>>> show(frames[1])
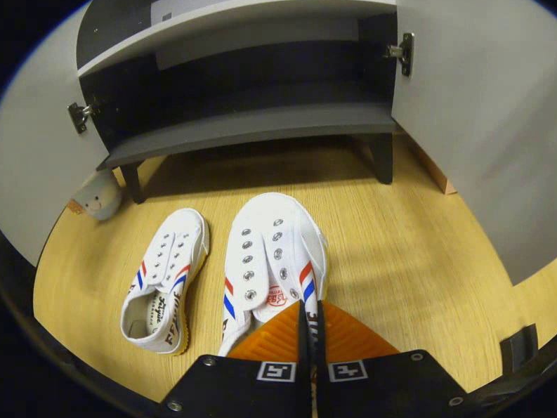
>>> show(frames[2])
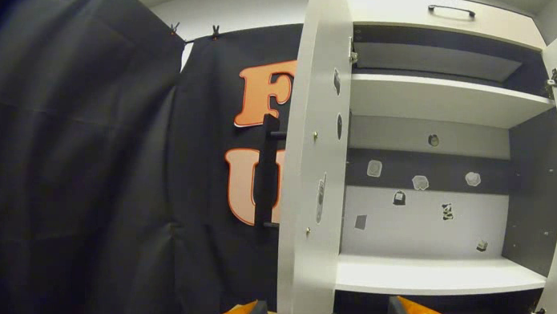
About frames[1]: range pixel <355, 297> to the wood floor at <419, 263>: 10 cm.
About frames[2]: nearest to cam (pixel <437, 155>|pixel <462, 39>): Pixel <462, 39>.
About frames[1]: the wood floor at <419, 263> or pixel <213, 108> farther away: Pixel <213, 108>.
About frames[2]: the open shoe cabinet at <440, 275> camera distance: 42 cm.
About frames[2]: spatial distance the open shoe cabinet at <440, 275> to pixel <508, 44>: 66 cm.
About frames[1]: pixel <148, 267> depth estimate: 24 cm.
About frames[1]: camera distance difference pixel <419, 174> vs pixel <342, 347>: 26 cm.
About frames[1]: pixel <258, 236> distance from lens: 18 cm.
